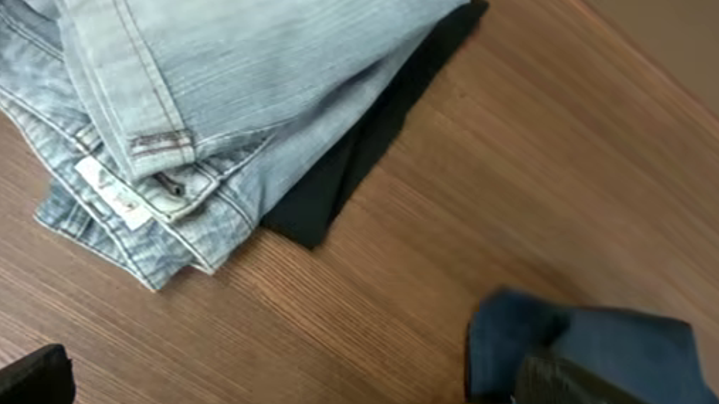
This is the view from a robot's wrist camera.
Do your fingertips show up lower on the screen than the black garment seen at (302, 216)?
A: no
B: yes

B: yes

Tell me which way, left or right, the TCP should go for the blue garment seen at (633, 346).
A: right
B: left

A: right

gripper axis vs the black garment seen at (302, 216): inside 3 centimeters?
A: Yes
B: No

B: No

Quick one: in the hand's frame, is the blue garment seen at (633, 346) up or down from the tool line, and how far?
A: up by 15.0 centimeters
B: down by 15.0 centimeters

B: down by 15.0 centimeters

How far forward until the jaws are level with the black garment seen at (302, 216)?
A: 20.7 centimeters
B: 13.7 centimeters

A: 20.7 centimeters

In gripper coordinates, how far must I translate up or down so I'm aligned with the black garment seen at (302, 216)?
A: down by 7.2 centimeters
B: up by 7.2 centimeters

A: down by 7.2 centimeters

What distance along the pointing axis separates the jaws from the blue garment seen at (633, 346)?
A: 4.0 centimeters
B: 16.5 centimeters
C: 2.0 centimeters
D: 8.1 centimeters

B: 16.5 centimeters

